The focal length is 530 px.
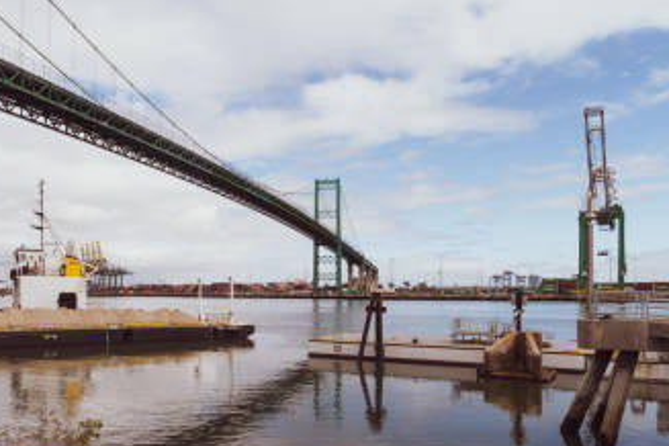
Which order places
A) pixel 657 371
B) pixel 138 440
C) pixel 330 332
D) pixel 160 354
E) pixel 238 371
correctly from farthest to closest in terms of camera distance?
1. pixel 330 332
2. pixel 160 354
3. pixel 238 371
4. pixel 657 371
5. pixel 138 440

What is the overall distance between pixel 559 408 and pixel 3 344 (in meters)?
36.8

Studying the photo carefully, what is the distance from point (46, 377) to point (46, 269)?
25.3 metres

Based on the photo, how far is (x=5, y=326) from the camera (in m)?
38.7

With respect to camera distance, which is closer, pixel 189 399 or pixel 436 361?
pixel 189 399

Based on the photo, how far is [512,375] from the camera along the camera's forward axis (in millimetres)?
27766

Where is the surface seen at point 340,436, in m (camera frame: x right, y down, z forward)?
(0.17, 7.08, 16.74)

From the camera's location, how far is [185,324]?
155 feet

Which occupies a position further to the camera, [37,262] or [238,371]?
[37,262]

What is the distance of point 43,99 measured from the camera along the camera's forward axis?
48.3m

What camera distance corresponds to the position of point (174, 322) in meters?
47.4

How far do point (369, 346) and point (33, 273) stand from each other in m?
33.8

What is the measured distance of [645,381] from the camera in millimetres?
26821

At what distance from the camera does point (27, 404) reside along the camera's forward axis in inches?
793

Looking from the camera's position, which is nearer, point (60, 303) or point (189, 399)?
point (189, 399)

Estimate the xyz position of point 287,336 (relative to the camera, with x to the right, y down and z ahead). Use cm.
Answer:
(-545, 1294, 5801)

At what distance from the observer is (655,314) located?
52.9ft

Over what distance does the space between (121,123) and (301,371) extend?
3832cm

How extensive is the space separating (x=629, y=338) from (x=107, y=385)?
74.0ft

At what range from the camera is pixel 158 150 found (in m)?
61.7

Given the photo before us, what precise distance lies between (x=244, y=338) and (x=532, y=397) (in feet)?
103

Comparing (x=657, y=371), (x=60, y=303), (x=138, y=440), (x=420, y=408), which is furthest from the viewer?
(x=60, y=303)

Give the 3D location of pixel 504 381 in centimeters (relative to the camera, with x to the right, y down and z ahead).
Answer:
(868, 837, 2757)
